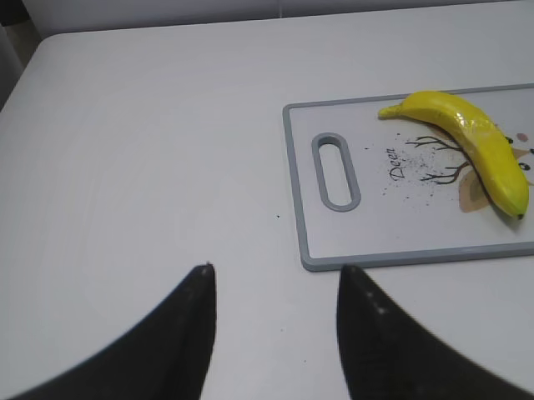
Query: To bring the banana and the gripper together by moving only the gripper, which way should it go in the camera view: right or left?
Result: Right
Query: If the gripper's shell got scuffed by the banana, which side, right or left in the camera's view, would the scuff least likely be on?
Result: Left
